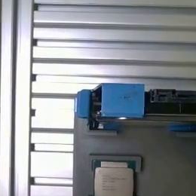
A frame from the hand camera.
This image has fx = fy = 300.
Of the two, the cpu located at column 114, row 183 and the hard drive located at column 161, row 105, which one is farther back? The cpu
What is the depth value of the grey holder located at column 176, row 177, in millimeters? 324 mm
Answer this for the image: the spot at pixel column 167, row 118 closer to the camera than the spot at pixel column 52, row 27? Return a boolean. True
Determine whether the spot at pixel column 152, row 98 is located at a distance greater than 90 mm from the camera. Return a boolean. True
How far is the cpu located at column 114, row 183 located from the hard drive located at column 161, row 105, in millimeters? 157 mm
Give the depth of the spot at pixel column 74, row 194 relative to the camera. Give it in millimeters. 327 mm
Could you estimate how far the spot at pixel column 24, row 127 is from the camera, in millimeters? 343 mm
distance camera the spot at pixel column 154, row 81
Give it in millimeters. 342 mm
